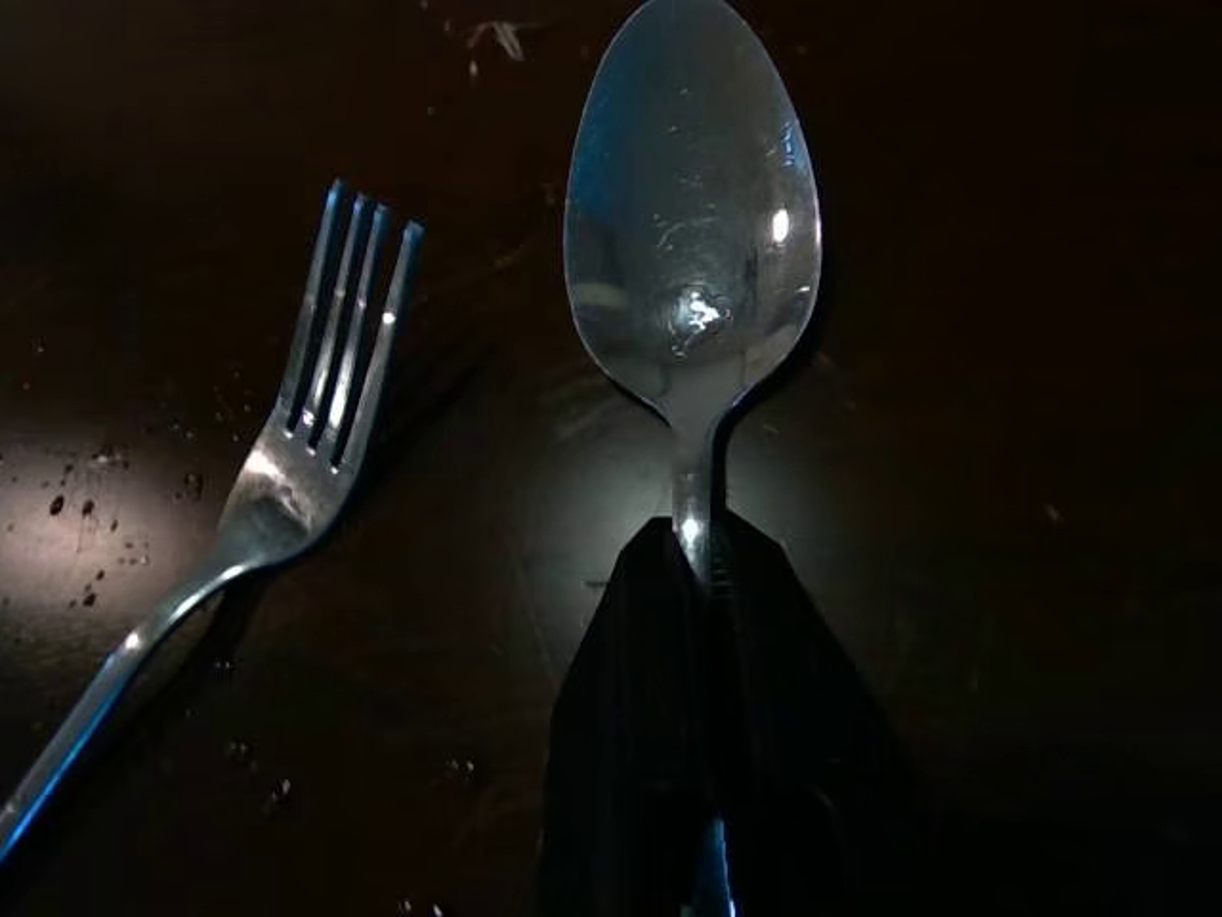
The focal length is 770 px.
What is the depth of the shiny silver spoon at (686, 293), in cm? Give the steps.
Real size ~ 3.7 cm
Edges: (569, 293), (814, 293)
Size in pixels = 814 - 569 = 245 px
Distance = focal length * real size / size in pixels = 770 * 3.7 / 245 = 11.6 cm
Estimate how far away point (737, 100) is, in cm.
11.0
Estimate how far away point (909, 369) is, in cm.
11.3
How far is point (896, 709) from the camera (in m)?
0.099
